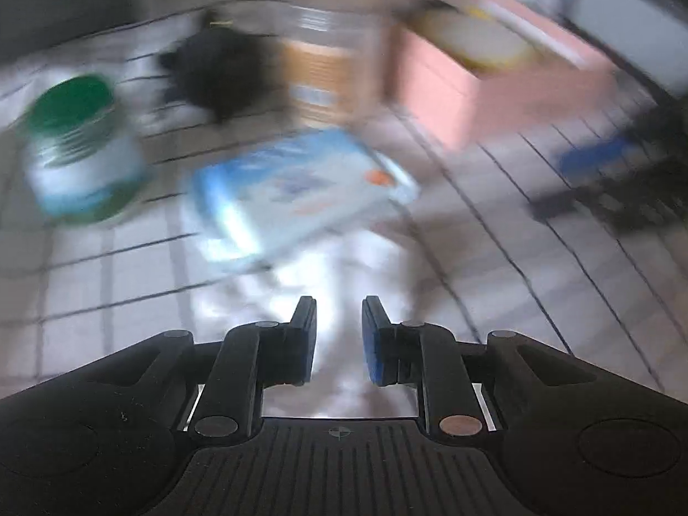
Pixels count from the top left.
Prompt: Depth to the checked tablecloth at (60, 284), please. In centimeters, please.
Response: Maybe 21.1 centimeters.

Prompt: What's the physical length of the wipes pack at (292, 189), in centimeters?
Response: close to 13.7 centimeters

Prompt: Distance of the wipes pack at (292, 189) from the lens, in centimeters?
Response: It's 25.5 centimeters away.

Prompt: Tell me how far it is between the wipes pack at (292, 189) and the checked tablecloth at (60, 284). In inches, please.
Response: About 6.3 inches, straight-line.

